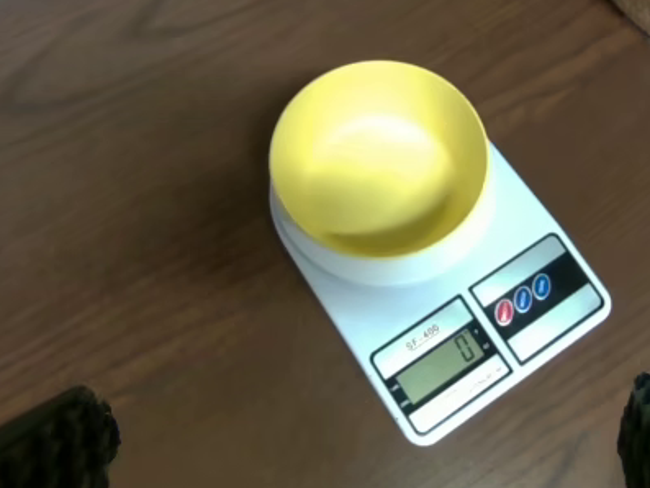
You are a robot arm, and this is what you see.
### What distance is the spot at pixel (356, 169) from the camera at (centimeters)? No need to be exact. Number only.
33

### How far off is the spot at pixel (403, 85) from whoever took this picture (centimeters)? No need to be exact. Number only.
31

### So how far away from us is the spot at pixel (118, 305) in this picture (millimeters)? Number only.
364

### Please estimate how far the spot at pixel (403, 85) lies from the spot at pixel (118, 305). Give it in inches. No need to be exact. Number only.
9

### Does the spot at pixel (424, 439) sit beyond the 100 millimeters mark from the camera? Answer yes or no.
yes

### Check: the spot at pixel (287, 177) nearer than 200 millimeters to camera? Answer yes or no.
no

